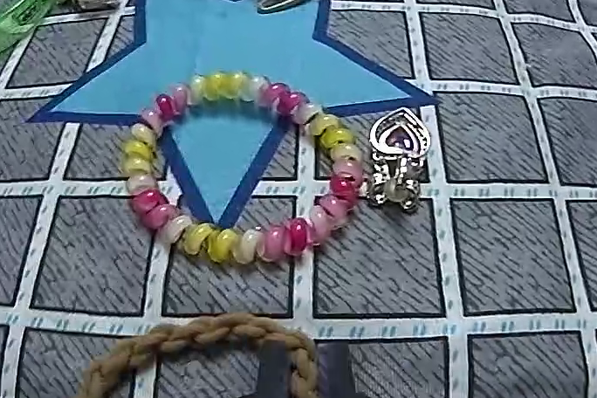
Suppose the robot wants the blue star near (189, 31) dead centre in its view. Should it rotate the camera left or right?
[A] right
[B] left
[B]
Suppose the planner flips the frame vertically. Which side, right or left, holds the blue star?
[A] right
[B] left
[B]
